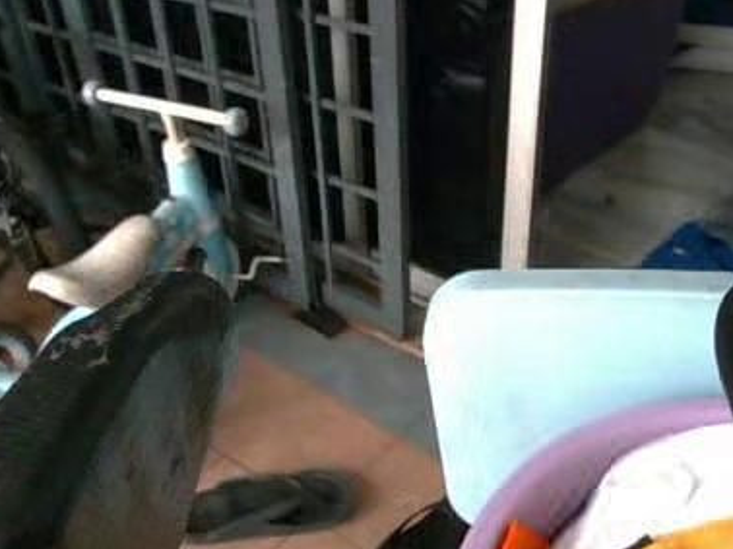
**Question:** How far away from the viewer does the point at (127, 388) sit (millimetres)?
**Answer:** Its depth is about 73 millimetres.

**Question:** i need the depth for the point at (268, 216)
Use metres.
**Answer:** Looks like 1.497 metres.

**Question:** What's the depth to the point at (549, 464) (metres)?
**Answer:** That's 0.423 metres.

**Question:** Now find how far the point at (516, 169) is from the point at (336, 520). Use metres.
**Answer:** Around 0.608 metres.

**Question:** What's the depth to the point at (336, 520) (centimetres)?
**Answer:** It's 112.1 centimetres away.

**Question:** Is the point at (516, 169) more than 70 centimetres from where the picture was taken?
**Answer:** yes

